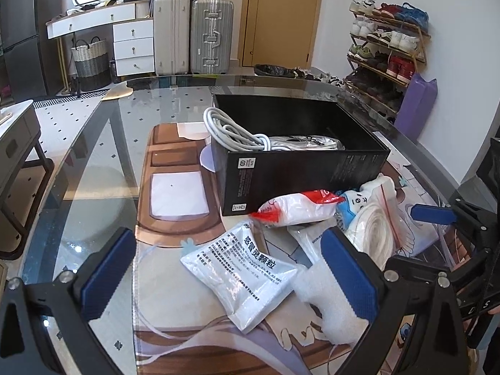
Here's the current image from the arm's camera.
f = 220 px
Q: To grasp the red-and-white plastic bag, what opening width is needed?
A: about 2.4 cm
Q: From where this photo was taken, how far away is the red-and-white plastic bag?
A: about 16.2 cm
